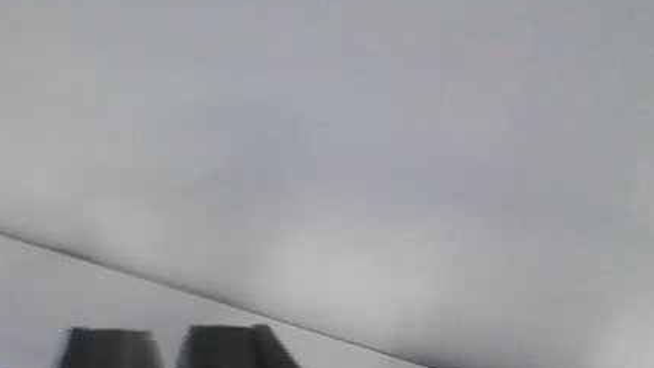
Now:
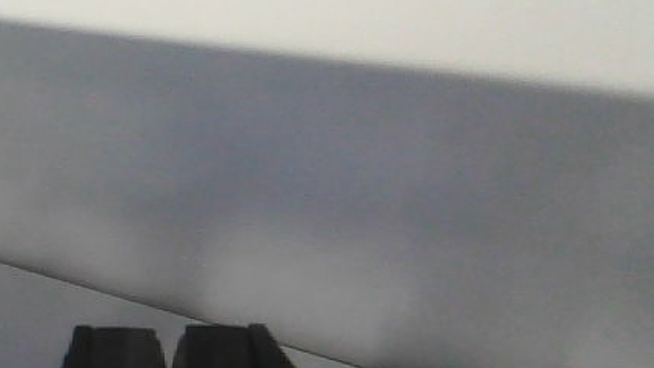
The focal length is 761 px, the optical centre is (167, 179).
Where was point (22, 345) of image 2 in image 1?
[60, 334]
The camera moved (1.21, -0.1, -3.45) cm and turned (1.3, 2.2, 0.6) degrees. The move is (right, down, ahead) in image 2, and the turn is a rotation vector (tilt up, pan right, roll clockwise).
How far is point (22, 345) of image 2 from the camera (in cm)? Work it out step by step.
Same point in image 1: (60, 334)
Lens distortion: small
Corrected for the turn = (60, 334) rotated by (-1.3, -2.2, -0.6) degrees = (31, 354)
Disparity in x = 31 - 22 = 9 px, too small to triangulate
Depth by eye ≈ 51.2 cm
